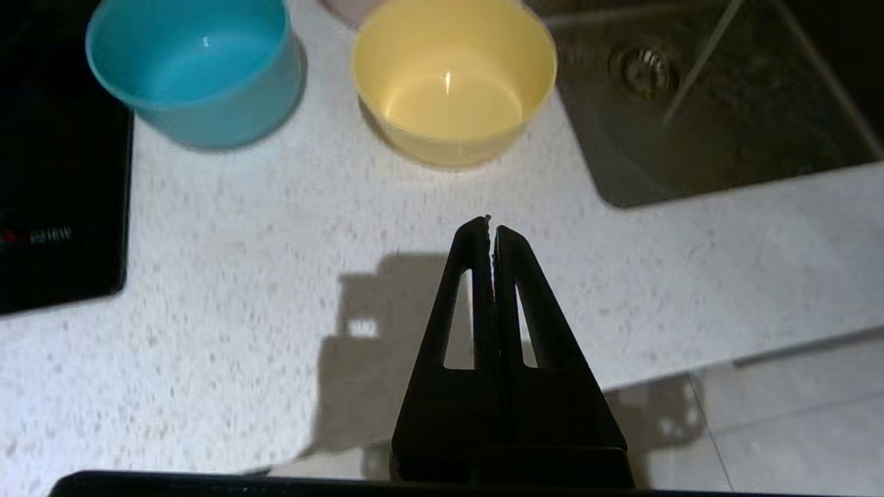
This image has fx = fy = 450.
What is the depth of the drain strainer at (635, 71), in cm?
35.5
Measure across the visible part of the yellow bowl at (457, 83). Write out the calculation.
Real span ~ 12.6 cm
Edge pixels: (356, 83), (554, 83)
Span in pixels = 554 - 356 = 198 px
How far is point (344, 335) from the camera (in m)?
0.259
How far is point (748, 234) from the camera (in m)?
0.289
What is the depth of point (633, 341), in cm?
26.1
